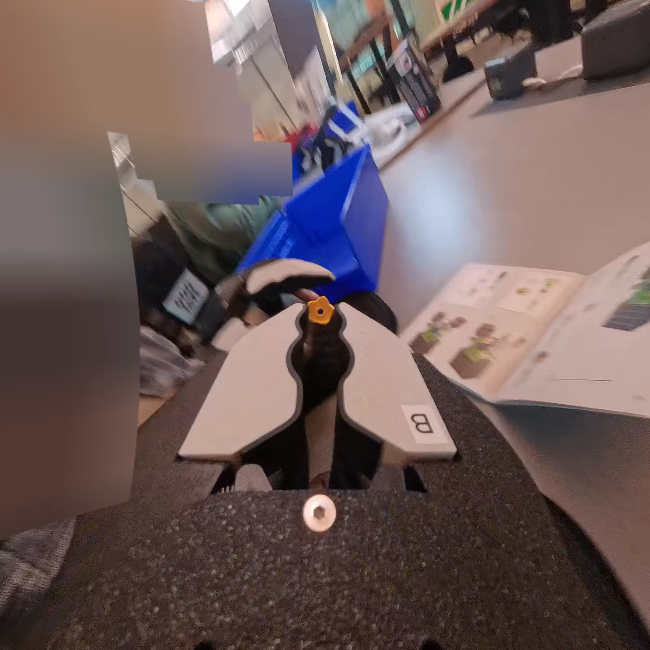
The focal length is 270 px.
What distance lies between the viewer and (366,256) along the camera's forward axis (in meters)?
0.336

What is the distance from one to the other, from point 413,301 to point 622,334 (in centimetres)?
18.2

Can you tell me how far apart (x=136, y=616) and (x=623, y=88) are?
55.6 cm

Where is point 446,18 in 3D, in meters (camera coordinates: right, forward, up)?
(0.963, 2.170, 2.440)

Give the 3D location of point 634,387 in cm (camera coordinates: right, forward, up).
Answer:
(11.0, 9.7, -2.2)

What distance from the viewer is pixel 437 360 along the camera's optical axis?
0.225m

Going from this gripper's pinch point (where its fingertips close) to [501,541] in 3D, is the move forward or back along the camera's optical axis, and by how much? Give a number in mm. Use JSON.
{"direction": "back", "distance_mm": 95}

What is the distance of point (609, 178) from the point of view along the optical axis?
0.798 ft

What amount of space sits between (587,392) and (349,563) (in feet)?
0.410

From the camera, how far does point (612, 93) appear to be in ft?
1.046

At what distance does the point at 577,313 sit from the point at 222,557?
21.1 centimetres

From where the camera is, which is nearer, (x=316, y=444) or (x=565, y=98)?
(x=316, y=444)

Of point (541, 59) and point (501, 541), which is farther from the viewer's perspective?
point (541, 59)

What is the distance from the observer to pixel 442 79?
8.564 ft

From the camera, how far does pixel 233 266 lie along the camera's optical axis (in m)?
1.074

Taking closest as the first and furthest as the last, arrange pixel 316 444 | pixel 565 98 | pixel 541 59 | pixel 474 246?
pixel 316 444
pixel 474 246
pixel 565 98
pixel 541 59

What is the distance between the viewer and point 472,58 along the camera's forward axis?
3355mm

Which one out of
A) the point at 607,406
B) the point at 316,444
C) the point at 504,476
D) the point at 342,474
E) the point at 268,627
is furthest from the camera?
the point at 316,444

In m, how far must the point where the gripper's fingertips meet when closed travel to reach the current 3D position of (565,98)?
0.505

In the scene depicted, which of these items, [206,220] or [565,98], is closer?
[565,98]

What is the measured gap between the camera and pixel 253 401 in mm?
76

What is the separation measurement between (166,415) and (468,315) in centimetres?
23.5

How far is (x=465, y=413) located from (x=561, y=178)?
33.9cm

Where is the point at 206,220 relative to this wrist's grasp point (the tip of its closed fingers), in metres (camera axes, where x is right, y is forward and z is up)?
(-0.415, 0.813, 0.357)

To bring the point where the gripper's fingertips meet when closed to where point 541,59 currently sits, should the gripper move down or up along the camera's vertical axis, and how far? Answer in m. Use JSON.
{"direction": "up", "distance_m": 0.488}

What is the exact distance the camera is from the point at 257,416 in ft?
0.237

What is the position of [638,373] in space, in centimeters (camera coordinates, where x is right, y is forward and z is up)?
(11.5, 10.0, -1.8)
